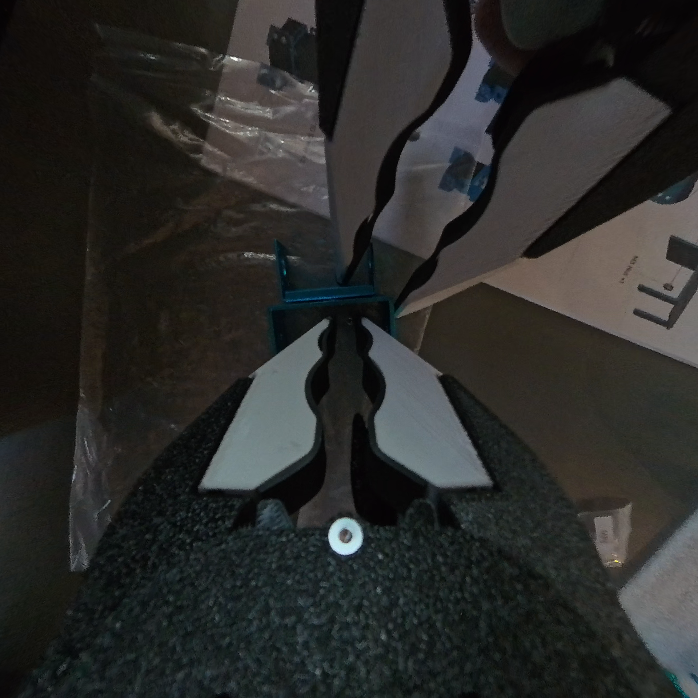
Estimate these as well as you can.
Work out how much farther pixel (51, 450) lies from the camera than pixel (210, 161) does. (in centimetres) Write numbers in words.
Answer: Three centimetres.
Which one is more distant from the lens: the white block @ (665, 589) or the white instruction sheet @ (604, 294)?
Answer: The white block.
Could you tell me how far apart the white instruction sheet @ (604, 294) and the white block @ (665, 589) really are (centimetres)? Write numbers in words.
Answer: Twenty centimetres.
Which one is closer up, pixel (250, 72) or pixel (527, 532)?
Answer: Pixel (527, 532).
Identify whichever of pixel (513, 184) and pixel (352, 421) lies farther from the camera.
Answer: Pixel (352, 421).
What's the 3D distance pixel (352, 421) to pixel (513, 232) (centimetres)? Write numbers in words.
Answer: Twelve centimetres.
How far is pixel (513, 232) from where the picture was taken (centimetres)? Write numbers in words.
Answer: Nine centimetres.
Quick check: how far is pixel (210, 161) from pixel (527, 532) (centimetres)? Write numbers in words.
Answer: Eighteen centimetres.
